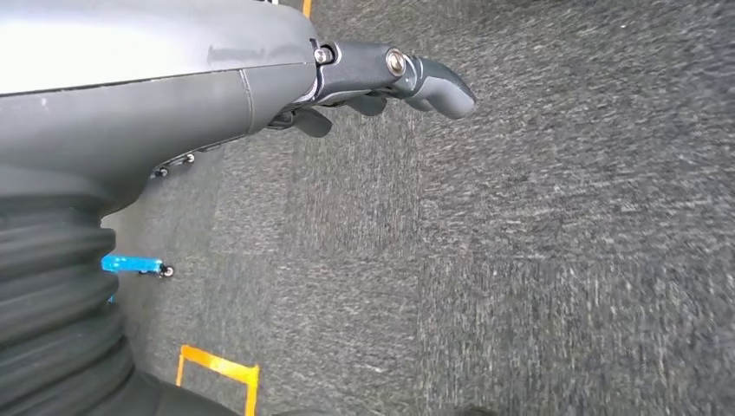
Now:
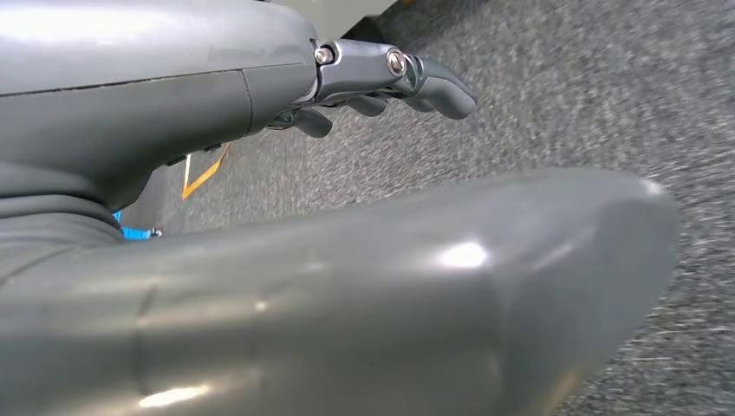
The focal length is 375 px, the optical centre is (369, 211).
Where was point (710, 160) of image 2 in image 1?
out of view
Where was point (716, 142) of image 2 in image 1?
out of view
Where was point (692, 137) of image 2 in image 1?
out of view
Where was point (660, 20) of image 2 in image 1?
out of view
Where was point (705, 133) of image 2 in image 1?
out of view
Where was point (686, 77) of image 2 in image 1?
out of view
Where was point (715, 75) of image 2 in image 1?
out of view
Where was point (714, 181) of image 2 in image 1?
out of view
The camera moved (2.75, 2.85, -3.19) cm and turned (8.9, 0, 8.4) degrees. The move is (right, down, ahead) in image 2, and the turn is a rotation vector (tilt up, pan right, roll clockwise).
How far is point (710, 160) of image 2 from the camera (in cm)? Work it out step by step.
Same point in image 1: out of view, so can't triangulate
Depth ≈ 35.6 cm
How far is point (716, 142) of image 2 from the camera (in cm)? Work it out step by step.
Same point in image 1: out of view, so can't triangulate
Depth ≈ 35.4 cm
